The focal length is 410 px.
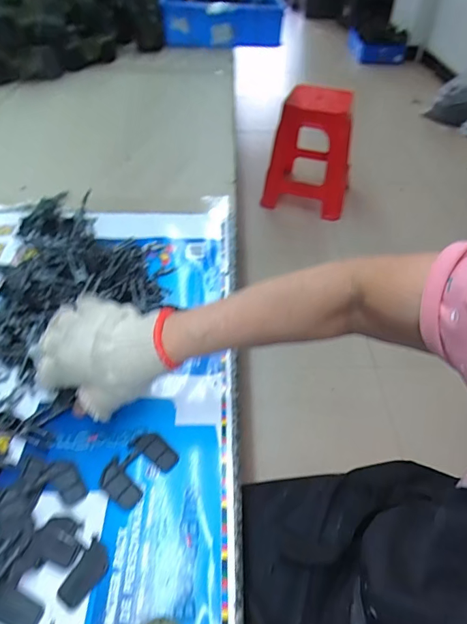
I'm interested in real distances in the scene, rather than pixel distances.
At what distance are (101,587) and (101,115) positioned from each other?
39.24 inches

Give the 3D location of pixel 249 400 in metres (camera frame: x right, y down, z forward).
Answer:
(0.046, 0.255, 1.192)

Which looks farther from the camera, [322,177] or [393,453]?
[322,177]

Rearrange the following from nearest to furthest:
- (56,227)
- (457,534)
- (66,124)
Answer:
(457,534) → (56,227) → (66,124)

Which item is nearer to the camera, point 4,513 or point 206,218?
point 4,513

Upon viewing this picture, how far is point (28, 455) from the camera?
1.299 feet

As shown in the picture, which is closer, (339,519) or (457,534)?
(457,534)

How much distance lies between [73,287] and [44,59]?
2.837ft

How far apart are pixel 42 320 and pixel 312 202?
1.600 metres

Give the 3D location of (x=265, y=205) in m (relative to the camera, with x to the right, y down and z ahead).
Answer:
(0.152, -0.499, 1.921)

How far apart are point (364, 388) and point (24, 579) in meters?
0.975

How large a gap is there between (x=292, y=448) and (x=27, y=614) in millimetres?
978

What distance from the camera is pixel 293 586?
1.392 feet

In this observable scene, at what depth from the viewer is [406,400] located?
3.698 ft

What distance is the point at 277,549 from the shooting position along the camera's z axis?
44.3cm

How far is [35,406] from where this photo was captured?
17.21 inches

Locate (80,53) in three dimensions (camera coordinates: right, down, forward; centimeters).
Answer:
(-40.5, -68.6, 109.0)

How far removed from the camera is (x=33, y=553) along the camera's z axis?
335 mm

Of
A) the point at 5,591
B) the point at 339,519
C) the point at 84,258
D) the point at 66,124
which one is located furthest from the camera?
the point at 66,124

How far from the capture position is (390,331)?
0.337 meters

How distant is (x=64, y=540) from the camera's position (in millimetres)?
342

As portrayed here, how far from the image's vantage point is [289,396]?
118.7 cm

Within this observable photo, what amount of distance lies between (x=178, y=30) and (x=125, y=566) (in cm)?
144.3
